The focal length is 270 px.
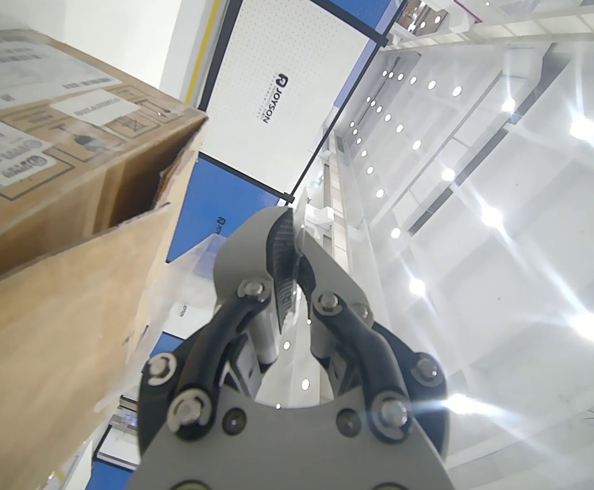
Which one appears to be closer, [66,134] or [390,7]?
[66,134]

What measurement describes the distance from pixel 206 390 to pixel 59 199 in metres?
0.10

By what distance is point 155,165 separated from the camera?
18.2 centimetres

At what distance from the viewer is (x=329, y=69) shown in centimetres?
197.7

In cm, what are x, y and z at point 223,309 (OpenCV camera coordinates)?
(-2.3, 2.0, 8.5)

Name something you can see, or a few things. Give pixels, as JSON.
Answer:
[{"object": "tape", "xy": [189, 271]}]

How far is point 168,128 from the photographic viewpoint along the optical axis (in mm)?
183

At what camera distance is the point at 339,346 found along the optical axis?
0.08 meters

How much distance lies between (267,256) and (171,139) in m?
0.14

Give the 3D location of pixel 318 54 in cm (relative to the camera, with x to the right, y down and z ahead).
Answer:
(15.8, -142.2, 192.7)

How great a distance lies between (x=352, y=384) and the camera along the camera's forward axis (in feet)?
0.25

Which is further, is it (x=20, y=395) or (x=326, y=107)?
(x=326, y=107)

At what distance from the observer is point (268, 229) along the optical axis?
11.1 centimetres

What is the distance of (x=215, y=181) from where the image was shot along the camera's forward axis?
8.437 ft

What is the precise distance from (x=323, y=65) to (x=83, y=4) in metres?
2.12

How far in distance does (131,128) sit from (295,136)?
228.5cm

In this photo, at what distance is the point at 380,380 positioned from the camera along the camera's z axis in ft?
0.22

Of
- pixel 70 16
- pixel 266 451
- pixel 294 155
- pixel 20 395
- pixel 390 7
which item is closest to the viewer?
pixel 266 451
